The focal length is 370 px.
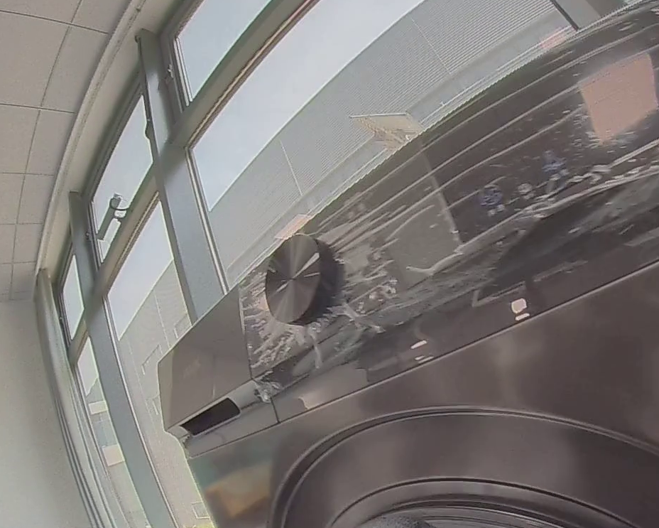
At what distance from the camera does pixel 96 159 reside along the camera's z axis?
8.743ft

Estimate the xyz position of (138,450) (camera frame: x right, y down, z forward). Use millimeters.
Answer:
(-1315, 1162, 2146)

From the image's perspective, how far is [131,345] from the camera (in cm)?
227.8

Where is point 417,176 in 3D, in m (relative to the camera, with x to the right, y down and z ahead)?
(0.048, -0.050, 0.205)

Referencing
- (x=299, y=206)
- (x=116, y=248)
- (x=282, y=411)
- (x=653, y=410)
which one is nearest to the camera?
(x=653, y=410)

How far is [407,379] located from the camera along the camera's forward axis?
19.7 centimetres

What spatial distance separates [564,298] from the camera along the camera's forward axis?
0.145 meters

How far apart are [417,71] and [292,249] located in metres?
0.960

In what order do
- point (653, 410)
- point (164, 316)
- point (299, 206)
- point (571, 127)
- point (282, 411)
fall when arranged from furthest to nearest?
1. point (164, 316)
2. point (299, 206)
3. point (282, 411)
4. point (571, 127)
5. point (653, 410)

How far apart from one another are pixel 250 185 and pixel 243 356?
1252mm

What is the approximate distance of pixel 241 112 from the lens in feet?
5.001

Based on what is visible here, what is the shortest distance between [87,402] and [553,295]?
396.4cm

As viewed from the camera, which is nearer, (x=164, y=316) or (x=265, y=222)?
(x=265, y=222)

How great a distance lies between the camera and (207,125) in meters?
1.688

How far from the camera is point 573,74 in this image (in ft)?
0.495

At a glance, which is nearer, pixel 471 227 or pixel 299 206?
pixel 471 227

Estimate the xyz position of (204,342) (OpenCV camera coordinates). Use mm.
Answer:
(-122, 71, 347)

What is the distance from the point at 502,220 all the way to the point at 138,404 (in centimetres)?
263.6

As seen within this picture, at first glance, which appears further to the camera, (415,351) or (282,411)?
(282,411)

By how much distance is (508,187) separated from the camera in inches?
6.43

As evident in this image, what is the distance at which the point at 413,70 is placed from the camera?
1.006 meters

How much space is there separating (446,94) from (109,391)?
261.2 centimetres

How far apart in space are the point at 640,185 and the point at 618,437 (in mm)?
116
